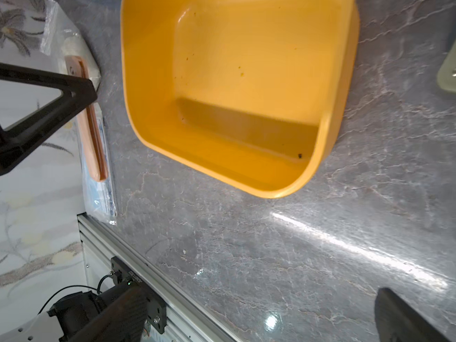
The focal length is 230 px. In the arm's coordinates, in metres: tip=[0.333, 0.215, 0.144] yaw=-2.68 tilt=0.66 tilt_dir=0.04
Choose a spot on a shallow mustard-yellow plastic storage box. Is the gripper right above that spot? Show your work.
Shallow mustard-yellow plastic storage box: pixel (239, 39)
Where the gripper would land: (349, 202)
Gap right in the picture ≈ -0.119 m
Gap up in the picture ≈ 0.140 m
Picture right, in the arm's axes = (cos(yaw), sin(yaw)) = (cos(-2.68), sin(-2.68)) = (-0.895, -0.445)
Picture up, in the arm's axes = (-sin(yaw), cos(yaw)) = (0.445, -0.895)
Move = gap right · picture right + gap up · picture up = -0.119 · (-0.895, -0.445) + 0.140 · (0.445, -0.895) = (0.169, -0.072) m
Goal = tip + move = (0.333, 0.215) + (0.169, -0.072) = (0.502, 0.143) m
Length of the move = √(0.169² + (-0.072)²) = 0.184 m
Lined up (within 0.02 m)? 0.184 ≥ 0.02, so no
